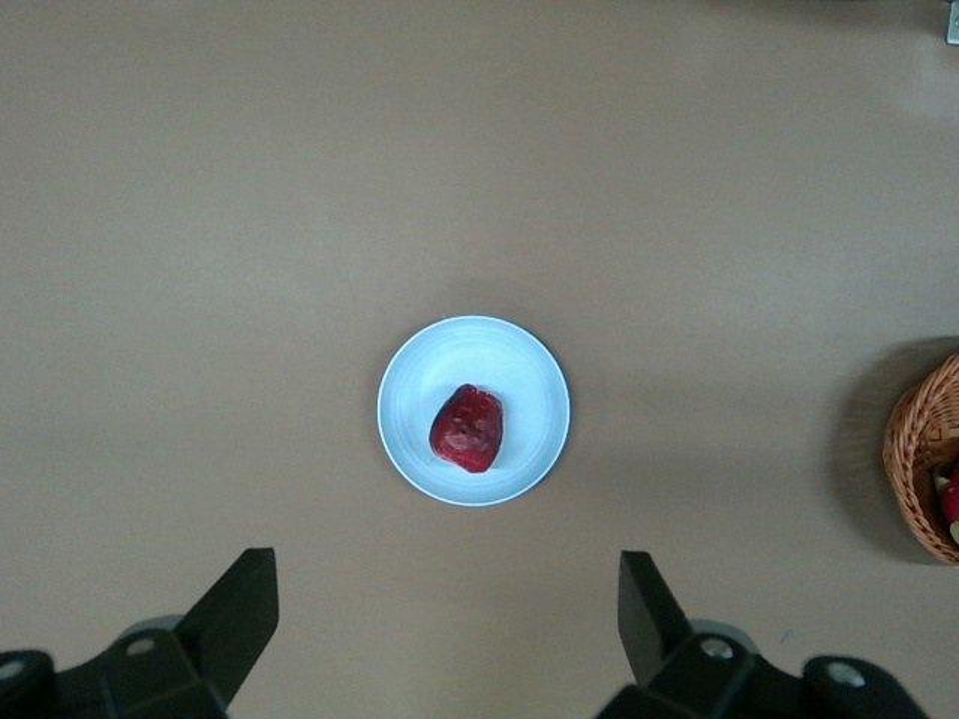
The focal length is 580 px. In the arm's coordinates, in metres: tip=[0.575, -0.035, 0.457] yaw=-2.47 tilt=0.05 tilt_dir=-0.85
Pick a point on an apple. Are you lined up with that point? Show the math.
Apple: pixel (468, 427)
Spot straight below the gripper: (475, 417)
Error right in the picture ≈ -0.007 m
Error up in the picture ≈ -0.009 m
Picture right, in the arm's axes = (cos(yaw), sin(yaw)) = (cos(-2.47), sin(-2.47)) = (-0.783, -0.622)
Picture up, in the arm's axes = (-sin(yaw), cos(yaw)) = (0.622, -0.783)
Move = error right × picture right + error up × picture up = -0.007 × (-0.783, -0.622) + (-0.009) × (0.622, -0.783) = (0.000, 0.011) m
Target = tip + move = (0.575, -0.035) + (0.000, 0.011) = (0.575, -0.024) m
Length of the move = √(0.000² + 0.011²) = 0.011 m
Lined up (within 0.02 m)? 0.011 < 0.02, so yes
